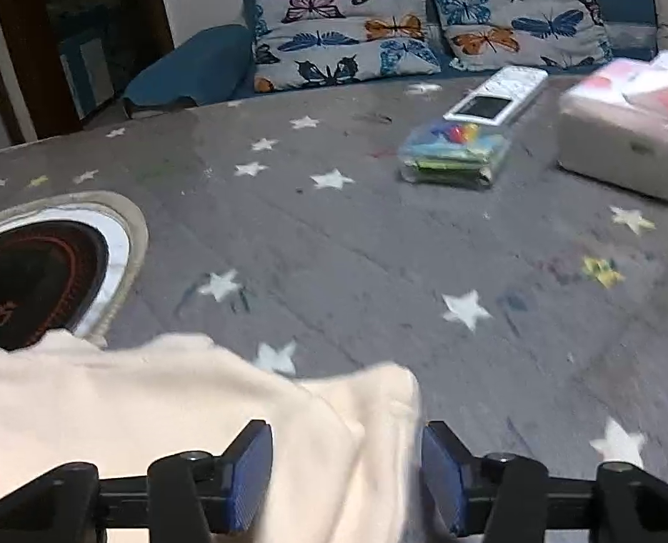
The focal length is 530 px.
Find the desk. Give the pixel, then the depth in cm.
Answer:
[560, 296], 23.2 cm

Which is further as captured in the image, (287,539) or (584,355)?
(584,355)

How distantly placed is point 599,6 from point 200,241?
1950 mm

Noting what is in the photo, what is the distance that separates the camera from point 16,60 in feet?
6.91

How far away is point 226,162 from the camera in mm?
416

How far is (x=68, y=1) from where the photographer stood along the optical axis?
10.804ft

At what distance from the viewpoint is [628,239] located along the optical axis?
260 millimetres

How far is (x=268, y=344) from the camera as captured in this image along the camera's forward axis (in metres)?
0.24

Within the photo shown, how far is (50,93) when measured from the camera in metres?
2.34

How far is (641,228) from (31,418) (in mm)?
318

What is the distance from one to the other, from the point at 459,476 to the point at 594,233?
0.721 ft

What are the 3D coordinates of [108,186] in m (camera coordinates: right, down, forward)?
(-0.192, -0.075, 0.423)

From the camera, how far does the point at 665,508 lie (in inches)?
2.53

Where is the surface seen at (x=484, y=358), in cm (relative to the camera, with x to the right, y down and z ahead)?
(6.2, 3.5, 21.0)

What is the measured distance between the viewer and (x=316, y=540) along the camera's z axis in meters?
0.13

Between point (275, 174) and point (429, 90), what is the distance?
20.5 centimetres

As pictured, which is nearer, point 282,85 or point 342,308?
point 342,308
